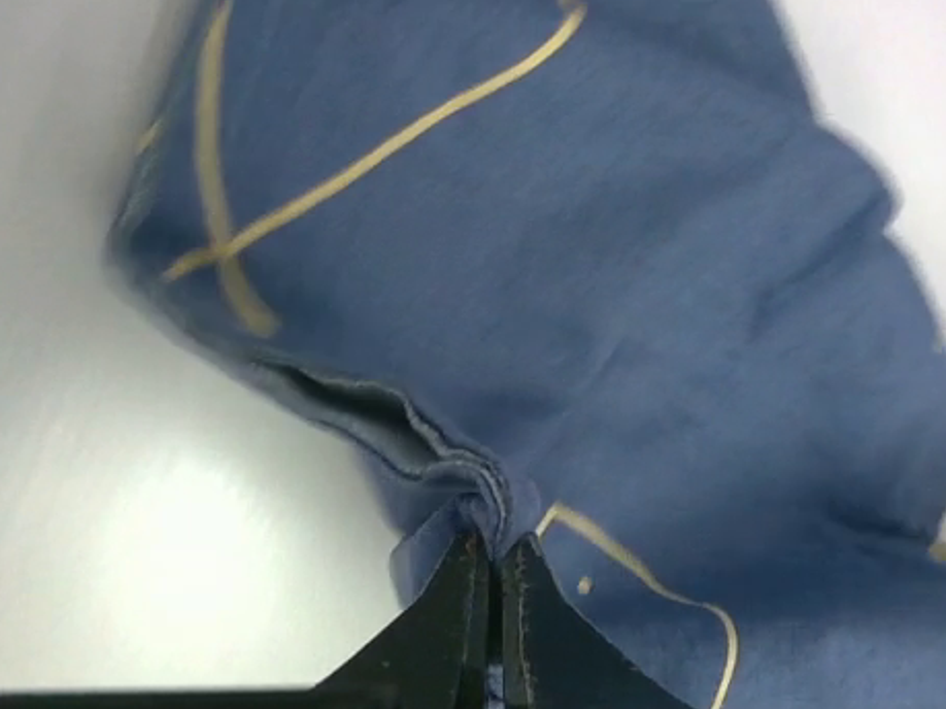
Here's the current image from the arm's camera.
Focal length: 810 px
### Suppose you drive the end effector forward by 5 in. Would you still come up short of the blue cloth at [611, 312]?
yes

### Relative to the gripper, is the blue cloth on the left?
no

